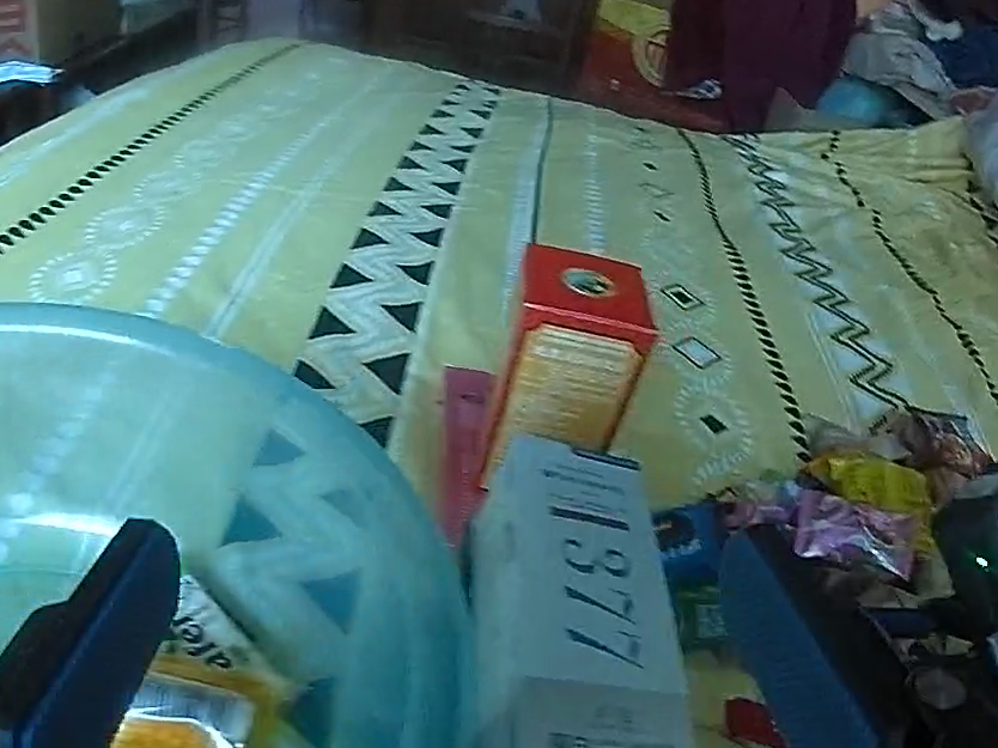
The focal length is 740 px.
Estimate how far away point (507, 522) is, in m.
0.275
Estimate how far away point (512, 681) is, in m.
0.207
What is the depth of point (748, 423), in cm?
57.2
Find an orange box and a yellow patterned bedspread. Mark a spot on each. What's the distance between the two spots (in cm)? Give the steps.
Orange box: pixel (585, 330), depth ≈ 37.2 cm
Yellow patterned bedspread: pixel (327, 211), depth ≈ 73.2 cm
Gap in the image plane ≈ 22.7 cm
Depth gap = 73.2 - 37.2 = 36.0 cm
Straight-line distance = √(gap in the image plane² + depth gap²) = √(22.7² + 36.0²) = 42.6 cm
